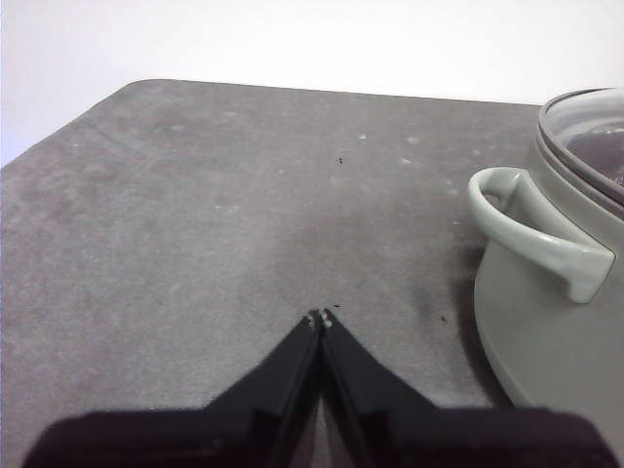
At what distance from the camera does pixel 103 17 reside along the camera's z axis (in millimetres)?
685

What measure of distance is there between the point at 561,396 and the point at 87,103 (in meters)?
0.803

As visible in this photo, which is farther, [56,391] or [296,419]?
[56,391]

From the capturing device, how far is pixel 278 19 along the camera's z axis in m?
0.686

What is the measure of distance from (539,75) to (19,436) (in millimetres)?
808

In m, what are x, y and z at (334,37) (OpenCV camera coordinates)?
(0.025, -0.310, 0.699)

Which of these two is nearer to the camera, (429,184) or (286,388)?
(286,388)

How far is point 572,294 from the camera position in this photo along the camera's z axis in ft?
0.572

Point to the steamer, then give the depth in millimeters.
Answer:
(545,332), 198 millimeters

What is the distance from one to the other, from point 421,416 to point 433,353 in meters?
0.234

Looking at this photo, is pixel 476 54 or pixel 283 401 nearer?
pixel 283 401

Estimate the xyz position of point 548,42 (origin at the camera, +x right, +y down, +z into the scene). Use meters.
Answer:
(0.361, -0.303, 0.701)

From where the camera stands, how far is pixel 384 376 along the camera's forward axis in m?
0.090

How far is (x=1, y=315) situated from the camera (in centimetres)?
28.3

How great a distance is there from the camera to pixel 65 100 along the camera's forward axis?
0.750 meters

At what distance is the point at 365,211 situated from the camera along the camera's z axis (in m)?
0.417

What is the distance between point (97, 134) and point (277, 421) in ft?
1.814

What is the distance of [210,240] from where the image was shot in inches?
14.30
